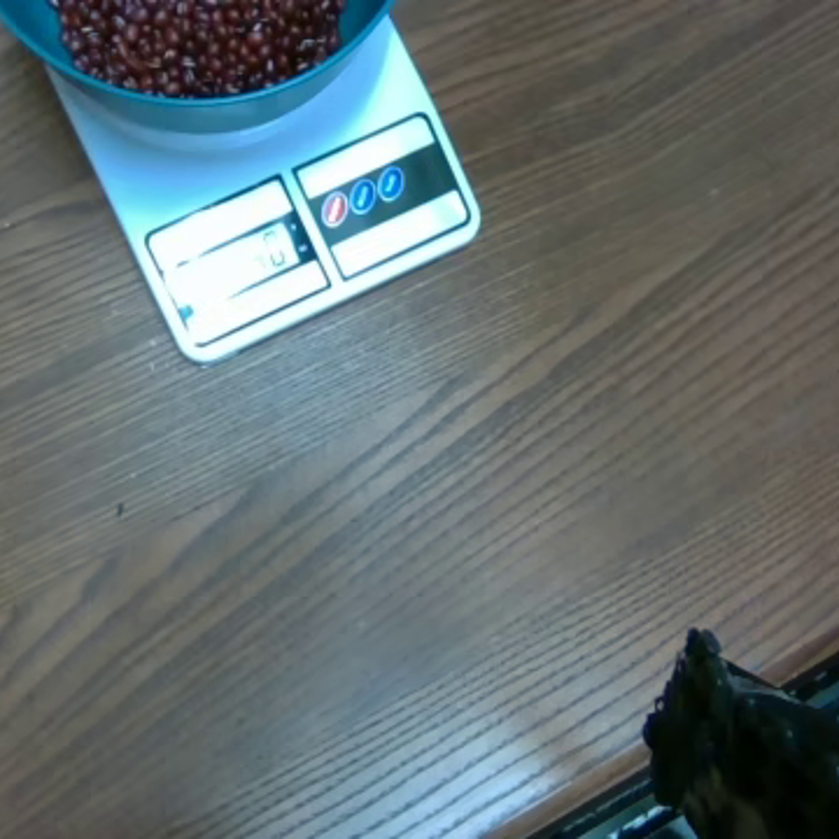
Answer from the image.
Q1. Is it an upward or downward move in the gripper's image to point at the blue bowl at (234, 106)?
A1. up

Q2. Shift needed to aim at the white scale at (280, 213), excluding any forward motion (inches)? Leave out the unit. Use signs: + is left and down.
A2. (0.6, -0.3)

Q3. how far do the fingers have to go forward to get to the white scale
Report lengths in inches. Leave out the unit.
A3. 10.9

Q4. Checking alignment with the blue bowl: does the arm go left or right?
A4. left

